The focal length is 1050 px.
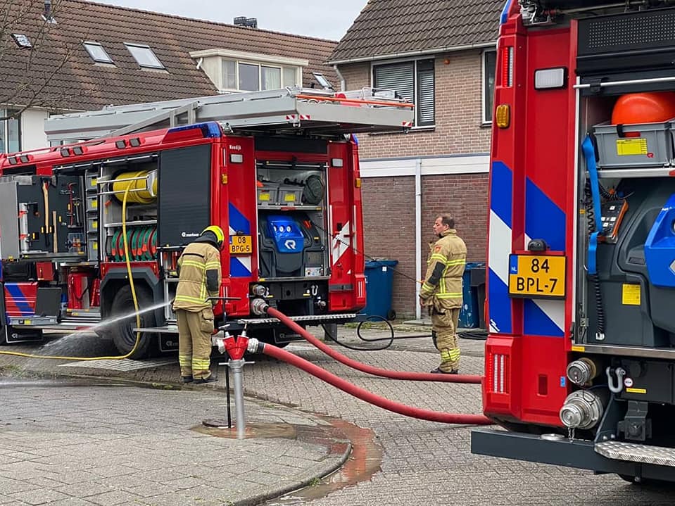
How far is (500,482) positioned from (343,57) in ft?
47.2

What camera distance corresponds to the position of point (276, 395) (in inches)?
432

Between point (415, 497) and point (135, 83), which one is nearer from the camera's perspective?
point (415, 497)

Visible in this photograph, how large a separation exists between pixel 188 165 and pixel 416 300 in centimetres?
795

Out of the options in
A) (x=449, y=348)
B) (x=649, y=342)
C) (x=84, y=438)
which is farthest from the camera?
(x=449, y=348)

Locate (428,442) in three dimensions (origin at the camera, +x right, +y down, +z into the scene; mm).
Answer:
(748, 1560, 8617)

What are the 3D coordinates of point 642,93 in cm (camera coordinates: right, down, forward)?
(156, -81, 535)

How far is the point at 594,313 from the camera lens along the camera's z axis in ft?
18.1

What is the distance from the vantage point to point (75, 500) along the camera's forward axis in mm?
6406

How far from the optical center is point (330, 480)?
7.43 metres

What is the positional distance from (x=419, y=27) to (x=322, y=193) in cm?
779

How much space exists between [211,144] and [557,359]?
702cm

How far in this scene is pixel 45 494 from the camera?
650 cm

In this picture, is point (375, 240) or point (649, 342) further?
point (375, 240)

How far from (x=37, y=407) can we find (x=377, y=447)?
3.44 meters

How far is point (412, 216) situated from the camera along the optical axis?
19.5 m

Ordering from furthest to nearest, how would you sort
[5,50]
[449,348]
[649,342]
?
[5,50]
[449,348]
[649,342]

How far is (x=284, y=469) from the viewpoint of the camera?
7.39 meters

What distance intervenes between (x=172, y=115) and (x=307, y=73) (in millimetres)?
26030

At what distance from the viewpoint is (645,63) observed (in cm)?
528

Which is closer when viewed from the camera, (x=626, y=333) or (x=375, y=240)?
(x=626, y=333)

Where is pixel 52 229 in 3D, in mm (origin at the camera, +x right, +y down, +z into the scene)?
(-3978, -324, 14592)

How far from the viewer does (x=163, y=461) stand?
7.47 m
